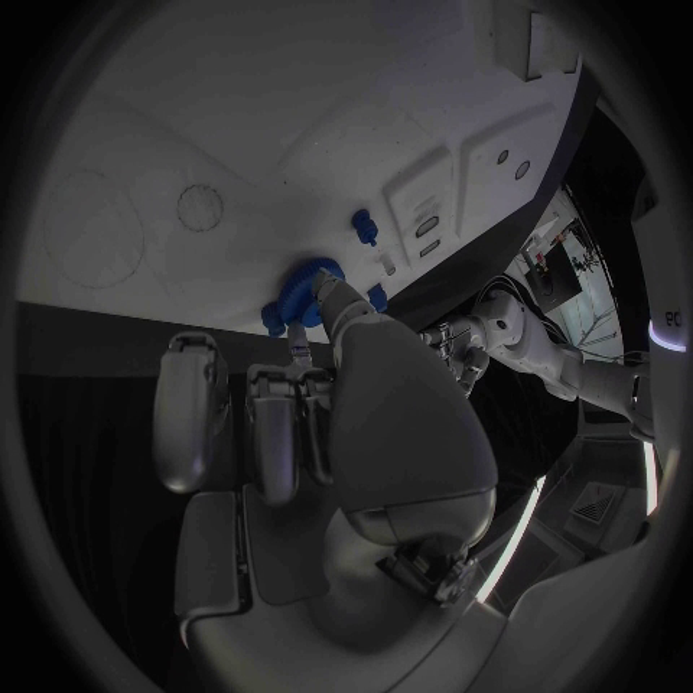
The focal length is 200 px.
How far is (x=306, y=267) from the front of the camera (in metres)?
0.14

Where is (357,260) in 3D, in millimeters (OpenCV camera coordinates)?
(15, -62, 171)

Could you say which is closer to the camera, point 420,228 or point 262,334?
point 420,228

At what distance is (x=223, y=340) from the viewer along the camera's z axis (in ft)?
0.58

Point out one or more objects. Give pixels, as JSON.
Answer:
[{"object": "board", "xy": [289, 130]}]

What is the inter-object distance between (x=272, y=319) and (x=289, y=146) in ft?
0.40

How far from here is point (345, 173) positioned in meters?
0.09

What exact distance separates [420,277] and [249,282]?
0.780 feet

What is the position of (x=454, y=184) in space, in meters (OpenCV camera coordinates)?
(0.093, -0.107, 0.123)

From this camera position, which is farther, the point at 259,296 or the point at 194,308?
the point at 259,296

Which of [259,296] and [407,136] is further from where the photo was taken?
[259,296]

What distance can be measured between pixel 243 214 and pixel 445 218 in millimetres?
166

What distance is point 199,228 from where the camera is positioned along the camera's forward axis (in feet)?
0.26

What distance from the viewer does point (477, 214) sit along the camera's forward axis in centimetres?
16.4

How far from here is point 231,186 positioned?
0.07 m

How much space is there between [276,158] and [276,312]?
4.46 inches

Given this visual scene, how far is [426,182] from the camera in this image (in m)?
0.11

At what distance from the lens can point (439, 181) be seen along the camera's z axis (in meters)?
0.11
